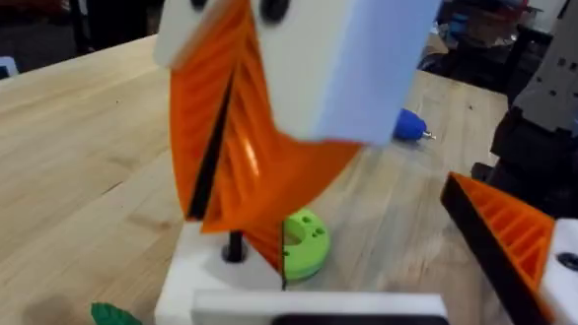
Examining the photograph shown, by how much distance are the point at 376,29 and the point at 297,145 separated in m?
0.04

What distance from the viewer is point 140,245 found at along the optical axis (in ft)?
1.13

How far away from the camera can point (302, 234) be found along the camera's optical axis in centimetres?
37.3

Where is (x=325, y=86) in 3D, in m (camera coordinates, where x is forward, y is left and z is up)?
(0.089, -0.009, 0.019)

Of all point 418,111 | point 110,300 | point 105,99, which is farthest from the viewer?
point 418,111

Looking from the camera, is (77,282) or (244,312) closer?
(244,312)

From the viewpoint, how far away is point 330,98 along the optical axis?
0.09 meters

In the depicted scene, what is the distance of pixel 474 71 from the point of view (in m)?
1.80

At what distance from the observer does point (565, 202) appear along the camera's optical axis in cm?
40.7

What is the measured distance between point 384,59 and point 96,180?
401 mm

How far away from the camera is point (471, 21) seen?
5.619 ft

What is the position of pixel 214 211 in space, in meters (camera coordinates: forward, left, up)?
(0.124, 0.026, -0.017)

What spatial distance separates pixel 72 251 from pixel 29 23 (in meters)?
3.71

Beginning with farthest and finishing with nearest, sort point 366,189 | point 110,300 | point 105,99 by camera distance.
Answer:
point 105,99, point 366,189, point 110,300

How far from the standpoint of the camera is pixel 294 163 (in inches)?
4.23

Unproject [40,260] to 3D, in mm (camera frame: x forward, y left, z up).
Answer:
(314, 221, -88)

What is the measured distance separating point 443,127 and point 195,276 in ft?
2.20

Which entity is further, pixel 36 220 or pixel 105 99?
pixel 105 99

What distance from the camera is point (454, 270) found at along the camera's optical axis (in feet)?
1.28

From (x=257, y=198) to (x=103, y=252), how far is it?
0.909 ft

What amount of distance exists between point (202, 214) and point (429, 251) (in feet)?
1.09

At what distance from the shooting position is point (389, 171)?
52.6cm

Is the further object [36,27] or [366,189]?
[36,27]
